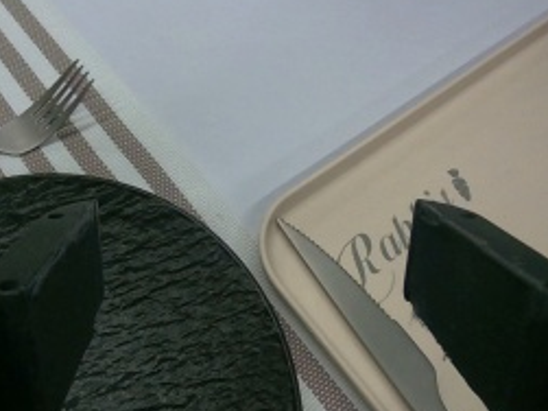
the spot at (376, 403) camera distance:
21.2 cm
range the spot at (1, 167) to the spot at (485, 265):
23.7 cm
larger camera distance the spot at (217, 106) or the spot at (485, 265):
the spot at (217, 106)
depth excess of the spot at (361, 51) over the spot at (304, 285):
8.5 cm
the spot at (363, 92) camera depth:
30.0 cm
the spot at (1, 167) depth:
23.3 cm
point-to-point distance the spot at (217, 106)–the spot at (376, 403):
17.5 cm
